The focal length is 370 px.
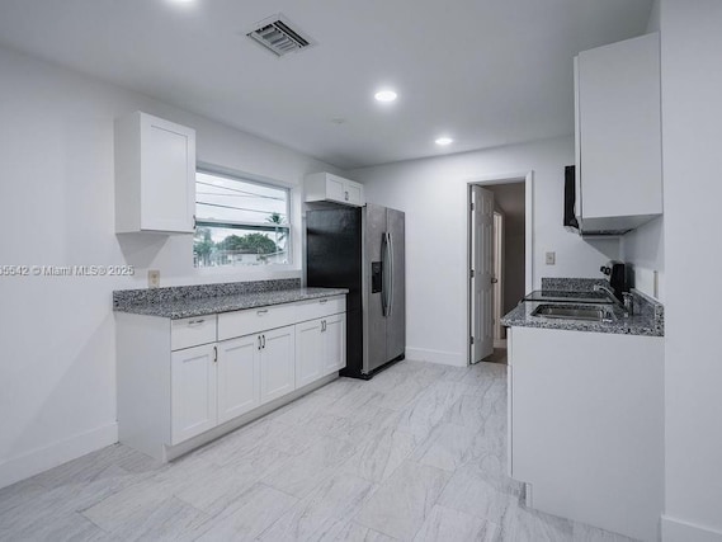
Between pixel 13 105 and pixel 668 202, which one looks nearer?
pixel 668 202

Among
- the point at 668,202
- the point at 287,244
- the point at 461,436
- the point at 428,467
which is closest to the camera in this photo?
the point at 668,202

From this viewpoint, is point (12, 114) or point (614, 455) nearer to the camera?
point (614, 455)

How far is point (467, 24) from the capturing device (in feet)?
6.24

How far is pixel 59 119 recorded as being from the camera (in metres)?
2.36

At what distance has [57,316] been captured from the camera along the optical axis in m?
2.35

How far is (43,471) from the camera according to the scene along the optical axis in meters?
2.25

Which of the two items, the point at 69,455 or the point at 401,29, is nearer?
the point at 401,29

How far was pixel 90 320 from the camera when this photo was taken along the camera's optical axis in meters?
2.49

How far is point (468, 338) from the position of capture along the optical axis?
4.19 metres

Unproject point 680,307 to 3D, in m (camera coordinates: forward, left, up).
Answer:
(1.48, -1.32, -0.15)

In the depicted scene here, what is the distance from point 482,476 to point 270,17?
2680mm

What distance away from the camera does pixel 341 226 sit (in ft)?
12.8

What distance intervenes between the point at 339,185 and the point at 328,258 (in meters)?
0.92

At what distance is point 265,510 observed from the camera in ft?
5.99

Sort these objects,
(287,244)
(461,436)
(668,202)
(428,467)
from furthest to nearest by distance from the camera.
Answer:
1. (287,244)
2. (461,436)
3. (428,467)
4. (668,202)

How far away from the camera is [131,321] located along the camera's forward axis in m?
2.50

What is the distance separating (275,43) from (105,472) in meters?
2.64

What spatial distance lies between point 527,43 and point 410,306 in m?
3.02

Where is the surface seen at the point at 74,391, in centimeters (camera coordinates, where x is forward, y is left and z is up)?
(241, 180, -76)

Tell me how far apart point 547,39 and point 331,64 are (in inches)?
49.0

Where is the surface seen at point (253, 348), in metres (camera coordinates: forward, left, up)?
(2.77, 0.79, -0.57)

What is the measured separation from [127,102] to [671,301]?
3.42m
